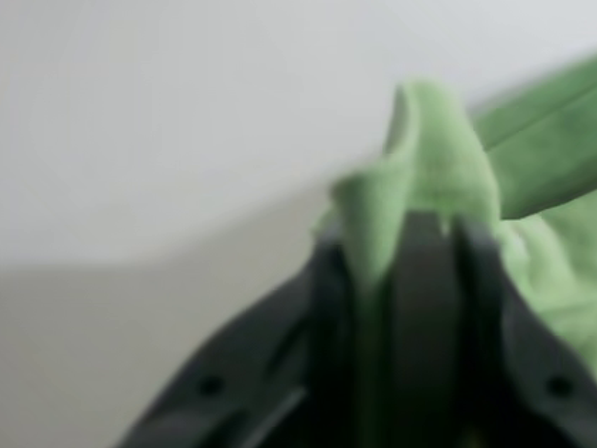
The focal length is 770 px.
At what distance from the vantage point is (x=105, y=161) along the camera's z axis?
9.61 inches

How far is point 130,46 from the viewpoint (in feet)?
0.831

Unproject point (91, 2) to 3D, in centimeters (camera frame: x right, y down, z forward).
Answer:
(-6.3, -6.8, 25.9)

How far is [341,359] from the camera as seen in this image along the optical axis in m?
0.096

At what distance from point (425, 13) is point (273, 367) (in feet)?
0.592

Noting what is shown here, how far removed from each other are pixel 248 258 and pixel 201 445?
0.515ft

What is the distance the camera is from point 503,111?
0.764 ft

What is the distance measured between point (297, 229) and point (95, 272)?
0.197 feet

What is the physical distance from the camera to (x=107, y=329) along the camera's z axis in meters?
0.230

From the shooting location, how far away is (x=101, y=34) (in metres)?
0.255

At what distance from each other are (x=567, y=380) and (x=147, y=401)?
0.532ft

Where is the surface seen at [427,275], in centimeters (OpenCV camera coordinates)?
(1.7, 0.7, 9.8)

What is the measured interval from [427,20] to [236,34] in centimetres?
5.9

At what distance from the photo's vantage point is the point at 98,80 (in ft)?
0.825

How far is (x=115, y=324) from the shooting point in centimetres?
23.0

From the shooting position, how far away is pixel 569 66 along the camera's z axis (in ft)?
0.770

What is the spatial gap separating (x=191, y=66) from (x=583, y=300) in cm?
13.7

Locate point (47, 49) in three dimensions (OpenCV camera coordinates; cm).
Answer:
(-7.5, -5.2, 25.6)
